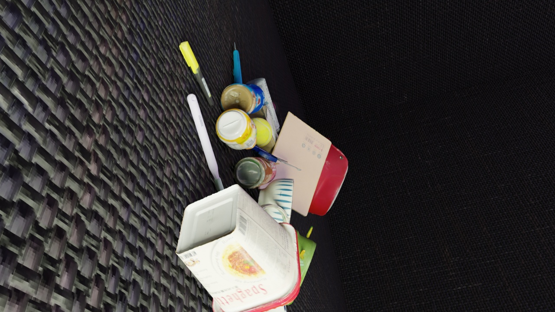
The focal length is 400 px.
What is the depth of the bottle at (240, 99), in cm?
84.2
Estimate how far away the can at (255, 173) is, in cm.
77.4
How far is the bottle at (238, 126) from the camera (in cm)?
70.7
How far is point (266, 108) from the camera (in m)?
1.013
